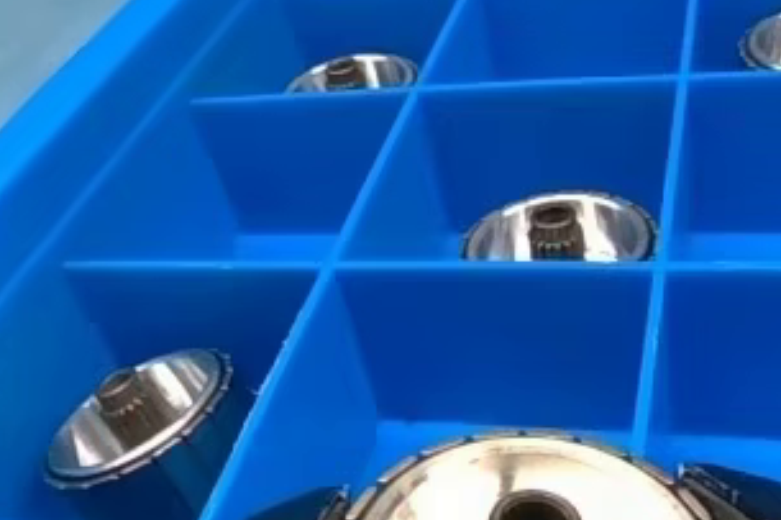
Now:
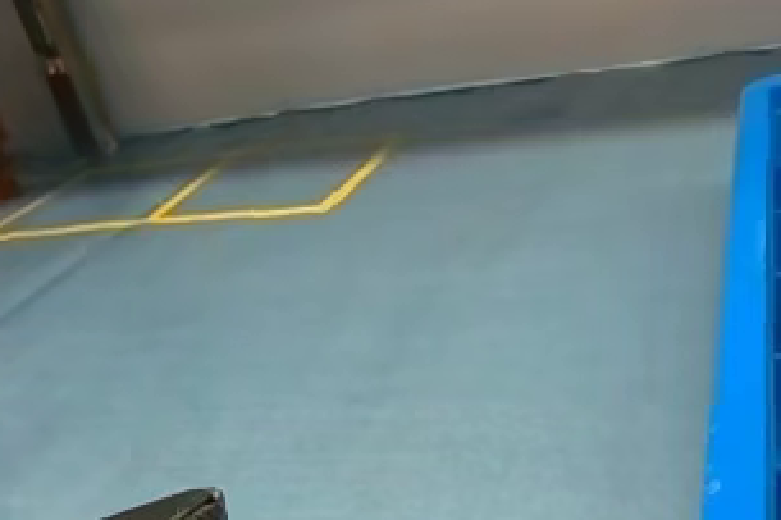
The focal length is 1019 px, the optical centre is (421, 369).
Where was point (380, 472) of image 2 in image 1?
out of view
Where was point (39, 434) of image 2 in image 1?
out of view
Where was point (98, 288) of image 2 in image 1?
out of view
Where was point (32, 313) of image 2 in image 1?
out of view
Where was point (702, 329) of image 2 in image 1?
hidden
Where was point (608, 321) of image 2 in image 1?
out of view
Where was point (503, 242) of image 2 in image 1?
out of view
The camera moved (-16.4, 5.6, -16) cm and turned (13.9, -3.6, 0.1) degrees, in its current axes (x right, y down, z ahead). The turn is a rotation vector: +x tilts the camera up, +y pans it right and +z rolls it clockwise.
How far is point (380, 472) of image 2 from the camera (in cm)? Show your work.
In image 1: out of view, so can't triangulate
Depth by eye ≈ 35.0 cm
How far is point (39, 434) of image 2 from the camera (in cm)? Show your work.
In image 1: out of view, so can't triangulate
Depth by eye ≈ 43.3 cm
